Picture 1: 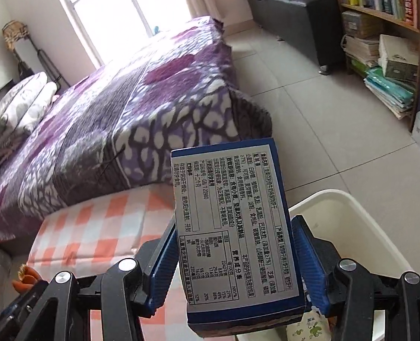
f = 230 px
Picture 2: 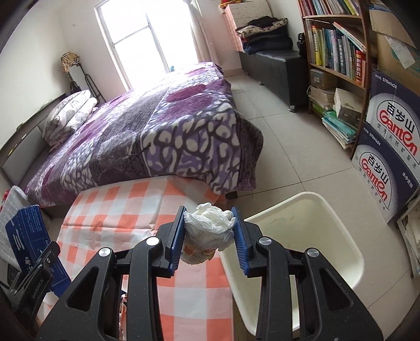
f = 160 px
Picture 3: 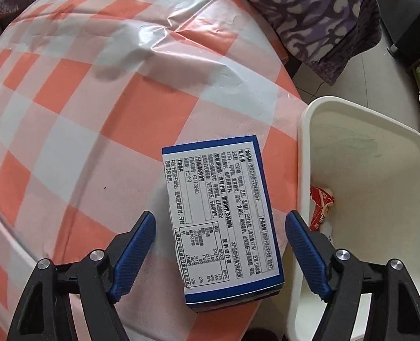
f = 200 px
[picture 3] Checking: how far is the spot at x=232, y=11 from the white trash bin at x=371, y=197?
34.8 cm
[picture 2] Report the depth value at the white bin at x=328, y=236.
24.6 cm
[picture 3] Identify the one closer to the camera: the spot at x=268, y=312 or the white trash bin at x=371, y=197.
the spot at x=268, y=312
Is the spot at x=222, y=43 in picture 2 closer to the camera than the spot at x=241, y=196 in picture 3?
no
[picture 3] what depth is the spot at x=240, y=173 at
11.2 cm
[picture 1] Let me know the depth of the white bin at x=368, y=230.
24.7 cm
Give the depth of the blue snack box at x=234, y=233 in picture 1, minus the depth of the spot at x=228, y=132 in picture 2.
-31.6 cm
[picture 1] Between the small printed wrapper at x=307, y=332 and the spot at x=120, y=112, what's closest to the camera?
the small printed wrapper at x=307, y=332
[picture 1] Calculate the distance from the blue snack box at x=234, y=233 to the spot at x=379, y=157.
69.5 cm
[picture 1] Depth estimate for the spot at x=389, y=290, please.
5.4 cm
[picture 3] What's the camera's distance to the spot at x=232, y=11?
19.1 cm
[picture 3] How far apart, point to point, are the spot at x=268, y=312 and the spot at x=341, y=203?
31.4 cm
